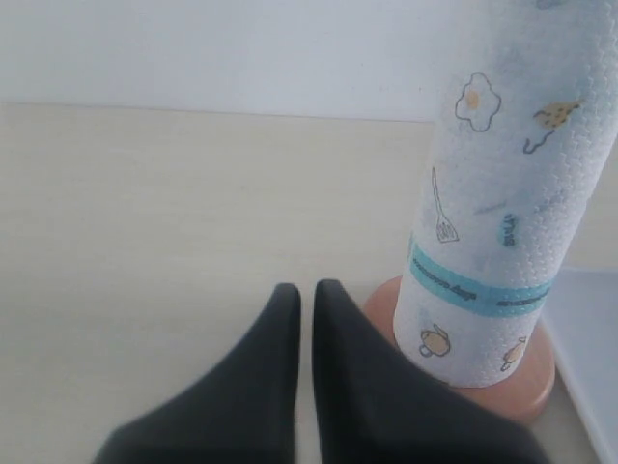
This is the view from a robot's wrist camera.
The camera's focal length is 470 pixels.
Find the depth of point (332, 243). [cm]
44.2 cm
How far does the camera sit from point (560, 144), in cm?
17.3 cm
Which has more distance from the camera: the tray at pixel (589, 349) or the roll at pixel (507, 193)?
The tray
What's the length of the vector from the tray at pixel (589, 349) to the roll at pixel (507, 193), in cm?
22.4 cm
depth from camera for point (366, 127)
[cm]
66.5 cm
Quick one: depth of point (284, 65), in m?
0.644 m
